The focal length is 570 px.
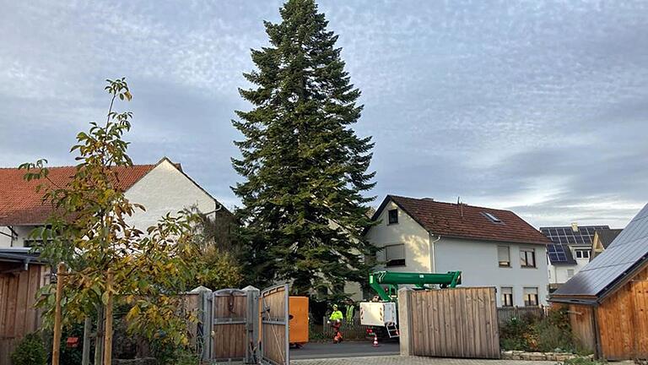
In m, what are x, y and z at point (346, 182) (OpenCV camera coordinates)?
(1.15, -0.02, 29.44)

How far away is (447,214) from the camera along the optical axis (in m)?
35.9

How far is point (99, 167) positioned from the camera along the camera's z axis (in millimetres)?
6305

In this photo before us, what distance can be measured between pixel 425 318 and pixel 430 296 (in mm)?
674

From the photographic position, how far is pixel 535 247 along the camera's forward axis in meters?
38.6

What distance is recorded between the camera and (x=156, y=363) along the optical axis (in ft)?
43.4

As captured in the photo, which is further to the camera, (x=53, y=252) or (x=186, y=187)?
(x=186, y=187)

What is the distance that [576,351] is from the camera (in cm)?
1579

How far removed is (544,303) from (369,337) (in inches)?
660

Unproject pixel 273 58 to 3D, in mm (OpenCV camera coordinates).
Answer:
(-2781, -6847, 31578)

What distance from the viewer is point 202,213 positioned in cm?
3041

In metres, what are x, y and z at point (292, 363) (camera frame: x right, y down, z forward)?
(-0.92, 5.28, 16.62)

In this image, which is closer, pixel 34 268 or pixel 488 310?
pixel 34 268

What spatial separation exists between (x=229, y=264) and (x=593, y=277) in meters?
15.1

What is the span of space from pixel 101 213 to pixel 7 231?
29035 millimetres

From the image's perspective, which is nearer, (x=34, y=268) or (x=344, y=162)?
(x=34, y=268)

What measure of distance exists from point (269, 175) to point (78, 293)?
23468mm

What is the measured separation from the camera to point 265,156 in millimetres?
29969

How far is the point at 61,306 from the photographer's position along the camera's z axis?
19.2 ft

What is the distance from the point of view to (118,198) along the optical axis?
20.3 feet

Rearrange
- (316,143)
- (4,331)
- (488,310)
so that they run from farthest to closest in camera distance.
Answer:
(316,143), (488,310), (4,331)

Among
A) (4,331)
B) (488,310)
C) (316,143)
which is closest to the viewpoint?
(4,331)

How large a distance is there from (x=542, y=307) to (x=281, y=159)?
47.5 feet
